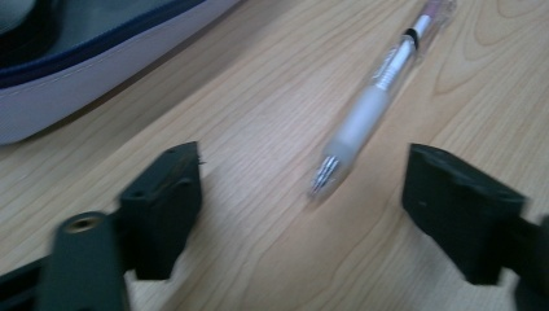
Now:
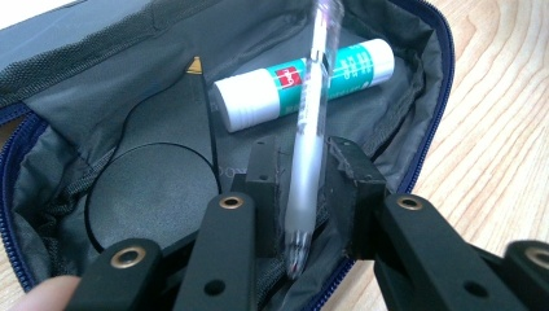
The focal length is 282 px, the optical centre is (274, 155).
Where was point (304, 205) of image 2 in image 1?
moved
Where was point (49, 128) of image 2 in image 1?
out of view
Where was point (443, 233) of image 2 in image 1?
on the gripper
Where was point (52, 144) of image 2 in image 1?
out of view
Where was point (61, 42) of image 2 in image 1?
out of view
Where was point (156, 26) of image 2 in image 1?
out of view
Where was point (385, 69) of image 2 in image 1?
out of view
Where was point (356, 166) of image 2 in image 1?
on the gripper
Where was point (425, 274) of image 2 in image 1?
on the gripper
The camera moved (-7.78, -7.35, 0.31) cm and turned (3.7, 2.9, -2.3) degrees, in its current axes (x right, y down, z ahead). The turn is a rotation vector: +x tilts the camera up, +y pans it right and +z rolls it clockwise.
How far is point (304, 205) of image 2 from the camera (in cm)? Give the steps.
In image 1: it moved, so can't triangulate
Depth ≈ 9.0 cm
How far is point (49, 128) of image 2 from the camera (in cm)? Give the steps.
In image 1: out of view, so can't triangulate
Depth ≈ 11.2 cm
